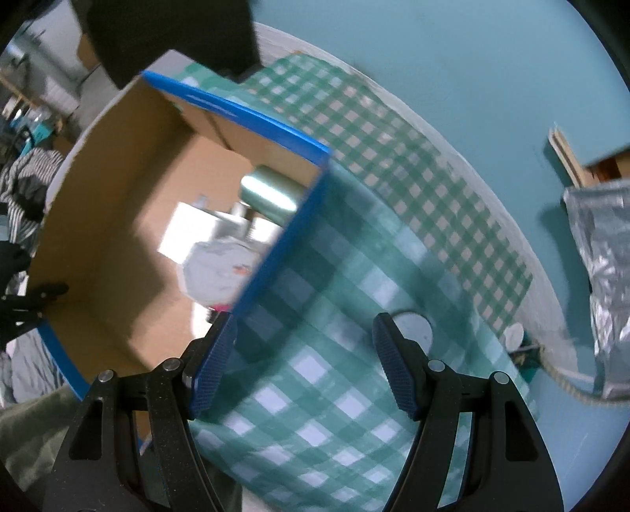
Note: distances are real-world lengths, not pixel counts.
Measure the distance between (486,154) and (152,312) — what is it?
78.4cm

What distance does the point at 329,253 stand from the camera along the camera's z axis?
251 millimetres

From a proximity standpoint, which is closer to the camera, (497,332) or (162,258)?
(162,258)

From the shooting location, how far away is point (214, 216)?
7.88 inches

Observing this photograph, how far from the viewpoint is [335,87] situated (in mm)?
634

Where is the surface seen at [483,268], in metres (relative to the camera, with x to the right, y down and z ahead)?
(0.537, 0.041, 0.587)

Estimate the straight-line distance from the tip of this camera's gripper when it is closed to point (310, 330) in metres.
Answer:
0.122

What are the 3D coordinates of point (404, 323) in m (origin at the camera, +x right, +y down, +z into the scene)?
(0.097, 0.067, 0.216)

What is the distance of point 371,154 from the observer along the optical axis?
61.7 cm

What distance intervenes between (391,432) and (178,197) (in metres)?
0.390

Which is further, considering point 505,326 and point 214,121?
point 505,326

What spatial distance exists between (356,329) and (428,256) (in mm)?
113

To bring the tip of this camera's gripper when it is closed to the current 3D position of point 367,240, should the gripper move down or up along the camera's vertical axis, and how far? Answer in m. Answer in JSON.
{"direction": "up", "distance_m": 0.052}

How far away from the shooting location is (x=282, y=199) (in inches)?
8.36

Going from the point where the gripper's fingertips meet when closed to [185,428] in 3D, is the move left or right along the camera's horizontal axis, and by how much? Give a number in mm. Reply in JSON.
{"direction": "left", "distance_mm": 34}

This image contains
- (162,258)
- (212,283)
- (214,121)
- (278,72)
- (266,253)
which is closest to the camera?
(266,253)

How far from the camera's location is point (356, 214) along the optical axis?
0.254 m

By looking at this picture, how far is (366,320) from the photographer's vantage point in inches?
9.64

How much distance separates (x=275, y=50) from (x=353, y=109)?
493mm

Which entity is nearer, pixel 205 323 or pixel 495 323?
pixel 205 323

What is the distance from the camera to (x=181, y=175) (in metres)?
0.257

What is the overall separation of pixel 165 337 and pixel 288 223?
216mm

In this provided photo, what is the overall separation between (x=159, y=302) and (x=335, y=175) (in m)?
0.250

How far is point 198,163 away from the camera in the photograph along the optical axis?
0.849 ft

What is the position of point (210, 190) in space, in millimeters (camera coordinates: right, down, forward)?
(-109, -75, 256)

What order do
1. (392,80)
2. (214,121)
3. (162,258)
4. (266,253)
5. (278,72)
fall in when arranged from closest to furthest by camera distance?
(266,253) < (214,121) < (162,258) < (392,80) < (278,72)

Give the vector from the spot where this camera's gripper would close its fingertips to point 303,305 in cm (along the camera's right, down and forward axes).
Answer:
(-0.3, 1.6, 11.7)
